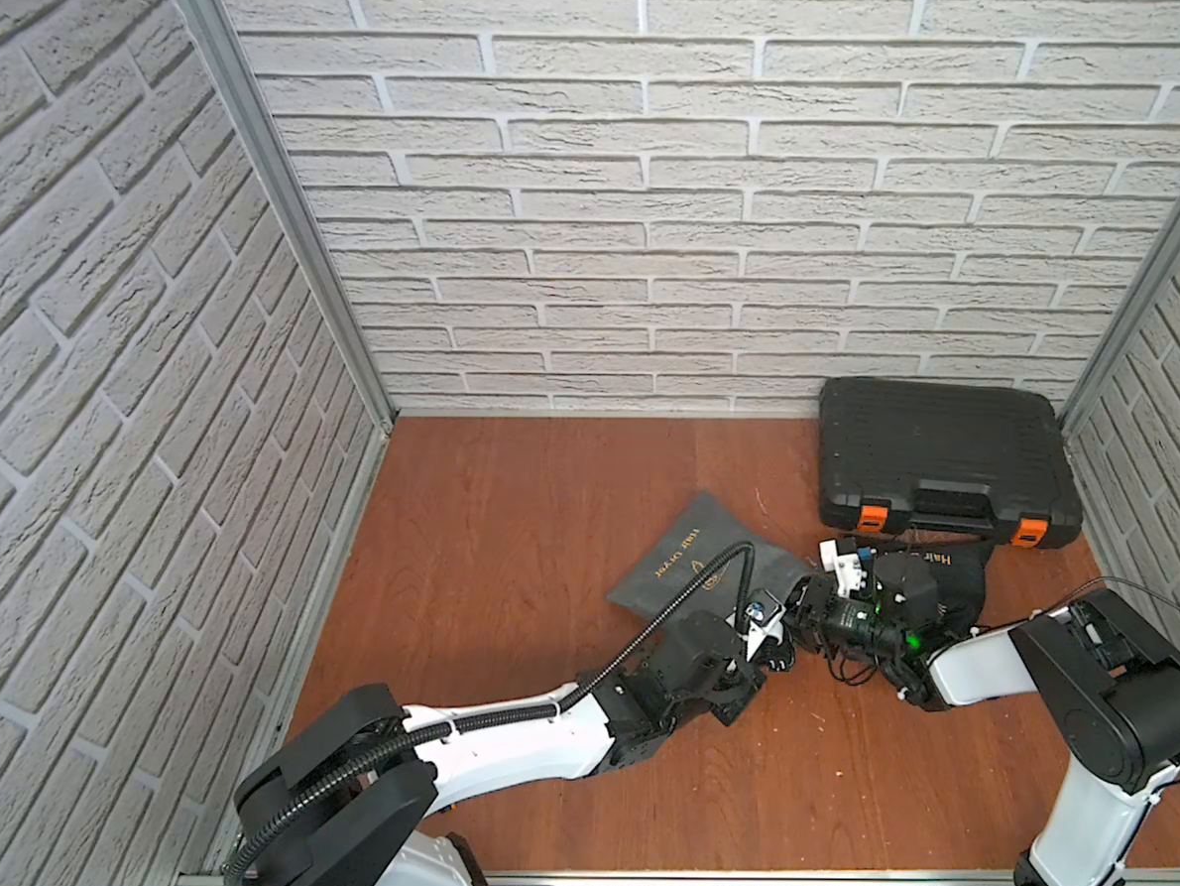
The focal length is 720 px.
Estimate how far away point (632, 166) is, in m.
0.933
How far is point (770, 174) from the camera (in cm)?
94.2
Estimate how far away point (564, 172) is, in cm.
93.7
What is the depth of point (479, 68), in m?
0.843
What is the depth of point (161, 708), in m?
0.747
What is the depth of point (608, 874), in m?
0.798
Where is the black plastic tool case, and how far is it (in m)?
(1005, 456), 1.071 m
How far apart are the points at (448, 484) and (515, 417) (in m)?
0.181
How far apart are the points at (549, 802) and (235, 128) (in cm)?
88.2
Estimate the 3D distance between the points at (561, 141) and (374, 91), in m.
0.224
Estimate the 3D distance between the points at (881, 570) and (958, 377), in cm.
55.6
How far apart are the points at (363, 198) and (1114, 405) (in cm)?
117.1
